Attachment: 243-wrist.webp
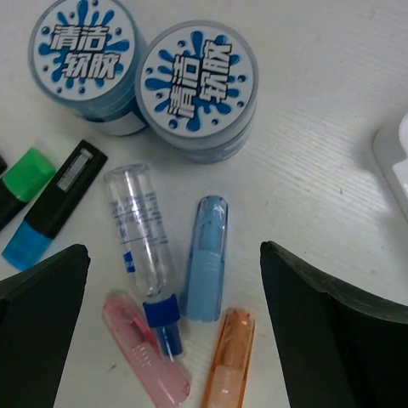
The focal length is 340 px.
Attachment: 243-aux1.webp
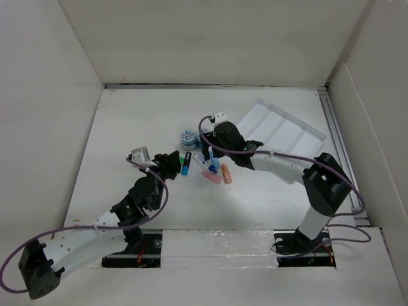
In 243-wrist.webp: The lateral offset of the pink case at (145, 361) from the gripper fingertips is 2.2 centimeters left.
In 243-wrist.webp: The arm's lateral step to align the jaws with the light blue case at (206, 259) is 2.0 centimeters right.
